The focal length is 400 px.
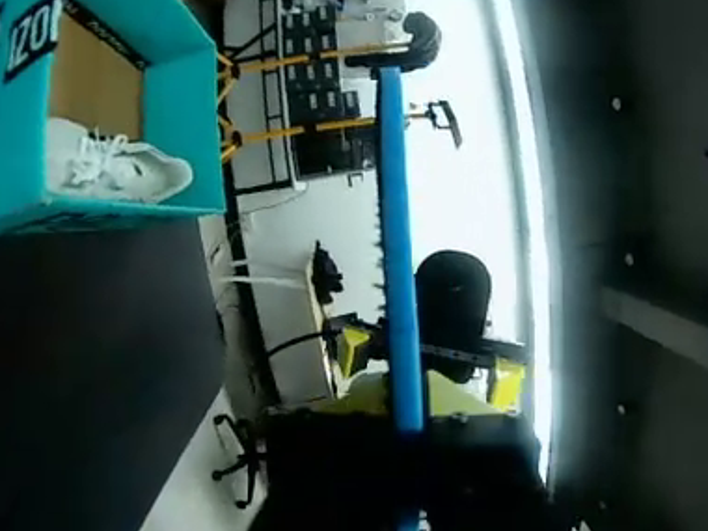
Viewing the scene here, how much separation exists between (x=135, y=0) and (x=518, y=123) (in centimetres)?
301.2

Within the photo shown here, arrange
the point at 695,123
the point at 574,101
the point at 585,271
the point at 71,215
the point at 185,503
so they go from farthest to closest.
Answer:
the point at 585,271, the point at 574,101, the point at 695,123, the point at 185,503, the point at 71,215

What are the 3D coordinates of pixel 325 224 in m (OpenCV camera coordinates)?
(-0.228, -0.320, 3.075)

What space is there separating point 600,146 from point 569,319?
1603 mm

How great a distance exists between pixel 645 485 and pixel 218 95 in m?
5.039

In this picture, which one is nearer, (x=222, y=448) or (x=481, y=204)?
(x=222, y=448)

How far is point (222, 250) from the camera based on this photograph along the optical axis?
9.818ft

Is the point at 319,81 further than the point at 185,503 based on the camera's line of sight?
Yes

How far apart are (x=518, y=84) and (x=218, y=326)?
9.305 ft

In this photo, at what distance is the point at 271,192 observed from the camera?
3.066m

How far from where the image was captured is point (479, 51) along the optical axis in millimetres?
2888

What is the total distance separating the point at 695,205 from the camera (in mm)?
1975

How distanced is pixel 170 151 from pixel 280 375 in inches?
119.54

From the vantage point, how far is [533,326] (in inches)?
120.88

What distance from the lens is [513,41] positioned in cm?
254.8

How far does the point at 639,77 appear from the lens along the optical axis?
2184mm

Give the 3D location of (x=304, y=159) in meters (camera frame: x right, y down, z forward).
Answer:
(-0.357, -0.738, 2.679)

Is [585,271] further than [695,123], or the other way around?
[585,271]

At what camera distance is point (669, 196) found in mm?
2235

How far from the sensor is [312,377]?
10.997ft

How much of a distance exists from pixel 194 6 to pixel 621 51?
11.294 feet

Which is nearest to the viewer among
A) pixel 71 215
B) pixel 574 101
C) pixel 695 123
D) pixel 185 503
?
pixel 71 215

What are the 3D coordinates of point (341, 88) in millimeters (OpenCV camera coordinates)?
(-111, -1256, 2607)
